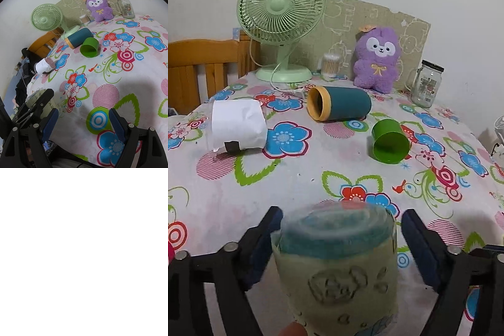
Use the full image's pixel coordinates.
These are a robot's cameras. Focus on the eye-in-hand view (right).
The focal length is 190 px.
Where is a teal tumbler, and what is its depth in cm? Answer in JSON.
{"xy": [339, 104], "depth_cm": 30.7}
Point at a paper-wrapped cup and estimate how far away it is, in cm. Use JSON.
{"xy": [237, 126], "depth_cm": 18.9}
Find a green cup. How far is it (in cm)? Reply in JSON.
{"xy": [390, 141], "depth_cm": 26.8}
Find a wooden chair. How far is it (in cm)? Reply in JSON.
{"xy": [197, 67], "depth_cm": 54.6}
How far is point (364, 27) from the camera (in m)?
0.49
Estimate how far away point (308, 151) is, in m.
0.26
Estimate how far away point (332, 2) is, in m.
0.46
